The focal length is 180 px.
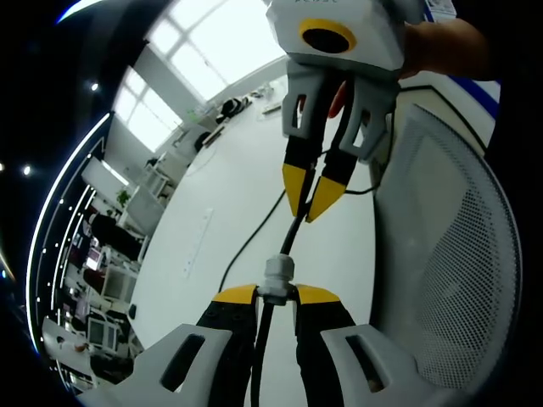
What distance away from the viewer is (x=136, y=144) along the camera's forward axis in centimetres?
303.4

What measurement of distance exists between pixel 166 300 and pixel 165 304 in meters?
0.02

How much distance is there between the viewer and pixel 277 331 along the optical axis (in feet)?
0.99

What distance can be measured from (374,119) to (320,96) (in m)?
0.04

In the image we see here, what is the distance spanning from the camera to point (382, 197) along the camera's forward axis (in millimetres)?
323

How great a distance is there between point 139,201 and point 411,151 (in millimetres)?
1709

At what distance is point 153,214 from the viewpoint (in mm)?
1307

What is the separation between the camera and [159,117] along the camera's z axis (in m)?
2.51

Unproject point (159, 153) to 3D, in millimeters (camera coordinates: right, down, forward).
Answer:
(-2423, -1070, 3132)

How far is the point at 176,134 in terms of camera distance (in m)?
2.67

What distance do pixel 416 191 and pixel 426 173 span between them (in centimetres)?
3.9

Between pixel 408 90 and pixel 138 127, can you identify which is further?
pixel 138 127

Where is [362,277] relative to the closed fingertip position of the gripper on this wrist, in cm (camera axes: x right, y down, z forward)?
(15.9, 7.7, 16.8)

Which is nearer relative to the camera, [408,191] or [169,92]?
[408,191]

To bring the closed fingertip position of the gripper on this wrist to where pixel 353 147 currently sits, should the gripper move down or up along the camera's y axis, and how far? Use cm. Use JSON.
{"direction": "up", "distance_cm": 9.6}

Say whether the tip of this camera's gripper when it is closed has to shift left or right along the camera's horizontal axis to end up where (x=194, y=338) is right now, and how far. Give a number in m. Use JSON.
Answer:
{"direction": "left", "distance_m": 0.033}

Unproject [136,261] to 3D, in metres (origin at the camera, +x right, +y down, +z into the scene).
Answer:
(-2.151, 0.889, 2.074)

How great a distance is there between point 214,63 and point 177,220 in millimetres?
2205

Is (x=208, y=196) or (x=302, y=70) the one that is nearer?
(x=302, y=70)

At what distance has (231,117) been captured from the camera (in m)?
1.38

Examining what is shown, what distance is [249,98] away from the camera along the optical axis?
4.539 ft

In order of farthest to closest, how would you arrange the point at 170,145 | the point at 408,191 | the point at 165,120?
1. the point at 170,145
2. the point at 165,120
3. the point at 408,191

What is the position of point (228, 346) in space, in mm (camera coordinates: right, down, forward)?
(-16, 50, 47)

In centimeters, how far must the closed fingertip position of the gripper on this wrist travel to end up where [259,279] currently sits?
31.3

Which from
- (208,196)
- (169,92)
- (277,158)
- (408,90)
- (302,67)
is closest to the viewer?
(302,67)

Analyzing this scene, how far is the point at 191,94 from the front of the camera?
2.14 meters

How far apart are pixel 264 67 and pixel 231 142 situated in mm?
1523
